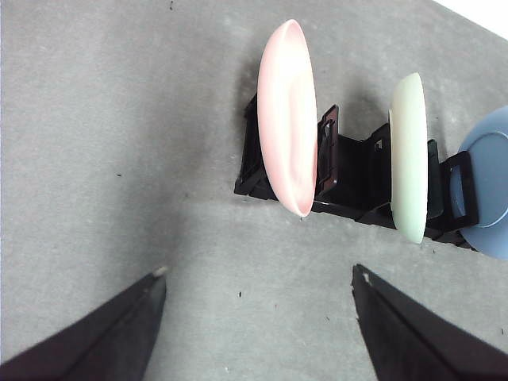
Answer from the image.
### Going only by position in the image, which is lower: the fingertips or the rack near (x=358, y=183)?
the fingertips

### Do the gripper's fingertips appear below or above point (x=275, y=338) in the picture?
above

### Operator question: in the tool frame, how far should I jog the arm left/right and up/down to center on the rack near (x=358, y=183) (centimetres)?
13.3 cm to the right / 9.1 cm down

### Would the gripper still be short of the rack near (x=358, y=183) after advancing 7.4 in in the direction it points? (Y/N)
Y

